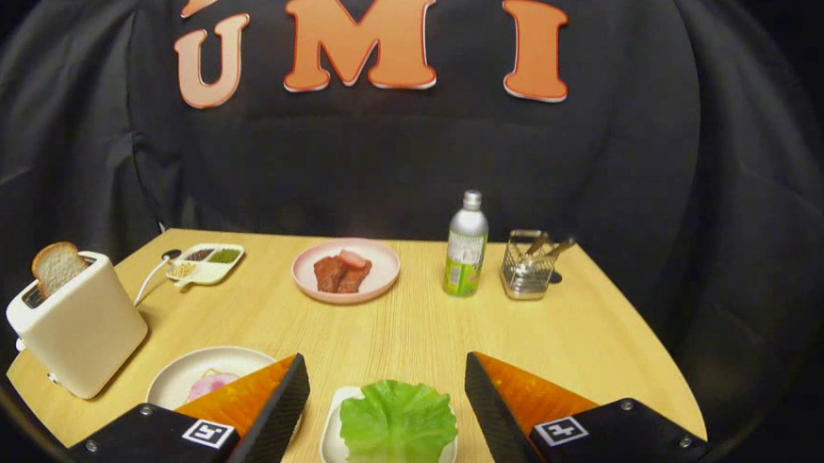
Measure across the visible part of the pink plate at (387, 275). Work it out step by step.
Actual size: about 20.6 cm
Edge pixels: (292, 271), (399, 271)
Size in pixels = 399 - 292 = 107 px
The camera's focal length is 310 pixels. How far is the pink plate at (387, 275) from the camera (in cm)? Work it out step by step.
Distance = focal length * actual size / size in pixels = 310 * 20.6 / 107 = 59.7 cm
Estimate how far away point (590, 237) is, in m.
0.725
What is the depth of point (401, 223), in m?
0.799
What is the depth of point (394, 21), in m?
0.555
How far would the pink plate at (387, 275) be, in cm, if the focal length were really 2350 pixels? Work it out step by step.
Distance = focal length * actual size / size in pixels = 2350 * 20.6 / 107 = 452.4 cm
